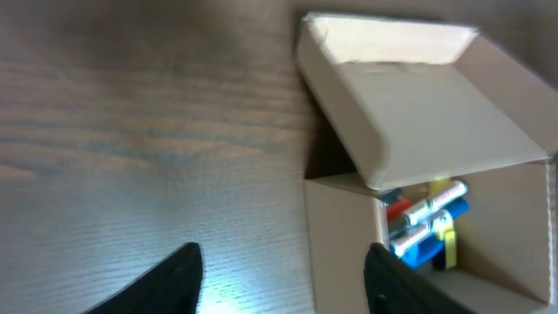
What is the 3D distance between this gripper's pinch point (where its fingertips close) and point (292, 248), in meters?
0.173

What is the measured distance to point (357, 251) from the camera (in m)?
0.197

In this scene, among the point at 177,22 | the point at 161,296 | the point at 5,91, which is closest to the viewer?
the point at 161,296

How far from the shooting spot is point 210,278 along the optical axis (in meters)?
0.232

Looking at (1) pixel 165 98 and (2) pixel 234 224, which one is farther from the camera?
(2) pixel 234 224

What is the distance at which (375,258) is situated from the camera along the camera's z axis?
3.32 inches

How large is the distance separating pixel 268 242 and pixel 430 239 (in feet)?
0.537

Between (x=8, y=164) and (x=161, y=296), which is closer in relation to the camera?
(x=161, y=296)

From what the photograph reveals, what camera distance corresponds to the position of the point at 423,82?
0.267 m

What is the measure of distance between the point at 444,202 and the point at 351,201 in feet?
0.450

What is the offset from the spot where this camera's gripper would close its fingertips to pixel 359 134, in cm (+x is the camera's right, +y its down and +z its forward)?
(5.4, -4.9, 9.8)

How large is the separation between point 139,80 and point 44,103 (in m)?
0.060

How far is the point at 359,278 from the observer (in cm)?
20.2

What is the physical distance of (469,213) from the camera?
0.287 meters

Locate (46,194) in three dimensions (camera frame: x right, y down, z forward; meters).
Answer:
(-0.156, 0.024, 0.187)

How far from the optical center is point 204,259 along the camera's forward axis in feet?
0.753

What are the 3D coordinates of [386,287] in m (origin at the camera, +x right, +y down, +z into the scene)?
(0.028, 0.035, 0.075)

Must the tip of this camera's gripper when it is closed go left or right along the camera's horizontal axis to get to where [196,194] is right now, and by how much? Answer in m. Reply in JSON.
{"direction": "left", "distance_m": 0.066}

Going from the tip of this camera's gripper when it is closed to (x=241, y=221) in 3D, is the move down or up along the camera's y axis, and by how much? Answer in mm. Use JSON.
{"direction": "down", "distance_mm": 21}

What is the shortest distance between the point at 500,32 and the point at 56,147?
0.501 metres

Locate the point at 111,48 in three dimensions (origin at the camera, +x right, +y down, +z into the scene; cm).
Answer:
(-12.0, -7.7, 19.8)

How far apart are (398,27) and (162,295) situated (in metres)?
0.276

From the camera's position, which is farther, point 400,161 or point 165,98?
point 165,98

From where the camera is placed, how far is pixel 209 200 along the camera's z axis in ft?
0.753

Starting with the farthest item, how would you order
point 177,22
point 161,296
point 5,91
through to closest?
point 177,22 > point 5,91 > point 161,296

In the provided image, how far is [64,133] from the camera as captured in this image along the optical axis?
18.9 cm

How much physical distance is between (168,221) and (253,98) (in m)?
0.120
